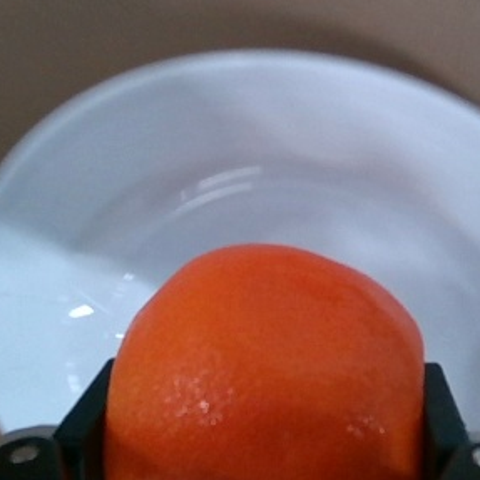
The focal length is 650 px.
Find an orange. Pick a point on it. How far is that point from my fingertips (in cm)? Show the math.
Where the fingertips would meet: pixel (273, 412), depth ≈ 16.4 cm
Orange: pixel (263, 418), depth ≈ 12.0 cm
Forward = object depth - fingertip depth = 12.0 - 16.4 = -4.4 cm
Right of the fingertips ≈ 0.1 cm
Down from the fingertips ≈ -1.6 cm
Straight-line distance = √(forward² + right² + down²) = √((-4.4)² + 0.1² + (-1.6)²) = 4.7 cm
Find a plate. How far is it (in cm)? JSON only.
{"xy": [345, 159], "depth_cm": 19.2}
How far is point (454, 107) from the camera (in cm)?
17.2
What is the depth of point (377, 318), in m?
0.139
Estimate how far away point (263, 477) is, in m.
0.119
